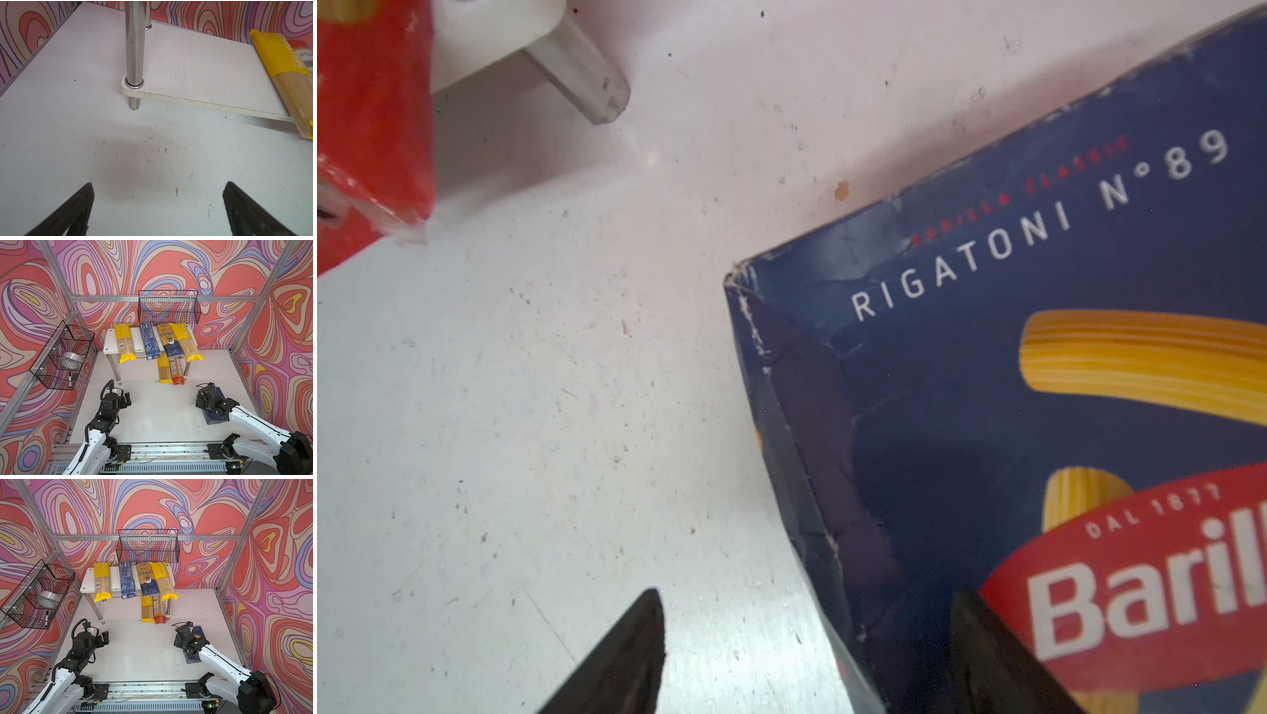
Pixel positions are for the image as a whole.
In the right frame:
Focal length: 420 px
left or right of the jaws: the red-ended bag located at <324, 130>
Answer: left
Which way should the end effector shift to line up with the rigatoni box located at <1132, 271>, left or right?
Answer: right
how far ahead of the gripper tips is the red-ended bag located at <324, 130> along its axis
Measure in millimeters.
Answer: ~63 millimeters
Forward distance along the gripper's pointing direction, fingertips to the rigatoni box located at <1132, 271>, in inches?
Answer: ~1.2 inches
